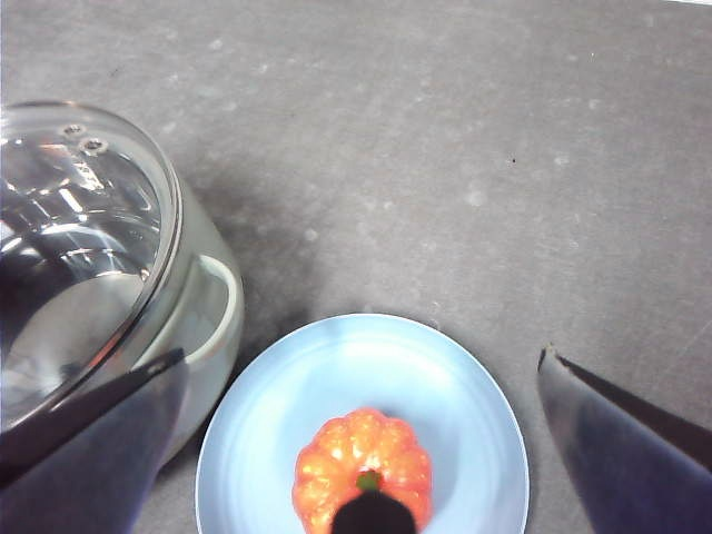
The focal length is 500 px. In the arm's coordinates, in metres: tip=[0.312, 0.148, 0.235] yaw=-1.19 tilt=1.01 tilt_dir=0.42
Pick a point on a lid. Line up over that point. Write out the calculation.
Lid: at (90, 206)
Where the gripper would land: (377, 493)
Error right in the image ≈ -0.200 m
Error up in the image ≈ 0.183 m
Image right, in the arm's axes = (cos(yaw), sin(yaw)) = (cos(-1.19), sin(-1.19)) = (0.372, -0.928)
Image up, in the arm's axes = (-sin(yaw), cos(yaw)) = (0.928, 0.372)
Move = error right × image right + error up × image up = -0.200 × (0.372, -0.928) + 0.183 × (0.928, 0.372) = (0.095, 0.254) m
Goal = tip + move = (0.312, 0.148) + (0.095, 0.254) = (0.407, 0.402) m
Distance to move = √(0.095² + 0.254²) = 0.271 m
Lined up before moving (within 0.02 m)? 0.271 ≥ 0.02, so no
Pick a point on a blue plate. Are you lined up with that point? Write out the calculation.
Blue plate: at (342, 364)
Where the gripper would land: (377, 493)
Error right in the image ≈ -0.026 m
Error up in the image ≈ 0.097 m
Image right, in the arm's axes = (cos(yaw), sin(yaw)) = (cos(-1.19), sin(-1.19)) = (0.372, -0.928)
Image up, in the arm's axes = (-sin(yaw), cos(yaw)) = (0.928, 0.372)
Move = error right × image right + error up × image up = -0.026 × (0.372, -0.928) + 0.097 × (0.928, 0.372) = (0.080, 0.060) m
Goal = tip + move = (0.312, 0.148) + (0.080, 0.060) = (0.392, 0.208) m
Distance to move = √(0.080² + 0.060²) = 0.100 m
Lined up (within 0.02 m)? 0.100 ≥ 0.02, so no
